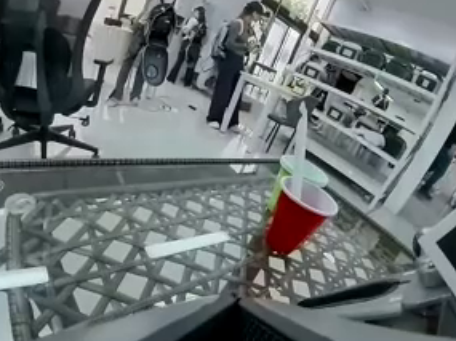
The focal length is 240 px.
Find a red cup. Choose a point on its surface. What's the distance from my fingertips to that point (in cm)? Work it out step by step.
Where the fingertips would meet: at (247, 290), depth ≈ 11.0 cm
Red cup: at (295, 216), depth ≈ 26.0 cm
Forward = object depth − fingertip depth = 26.0 − 11.0 = 15.0 cm
Right of the fingertips ≈ 6.3 cm
Down from the fingertips ≈ -1.1 cm
Straight-line distance = √(forward² + right² + down²) = √(15.0² + 6.3² + (-1.1)²) = 16.3 cm
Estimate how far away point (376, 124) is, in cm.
277.3
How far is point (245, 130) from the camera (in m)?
3.316
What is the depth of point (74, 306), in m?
0.155
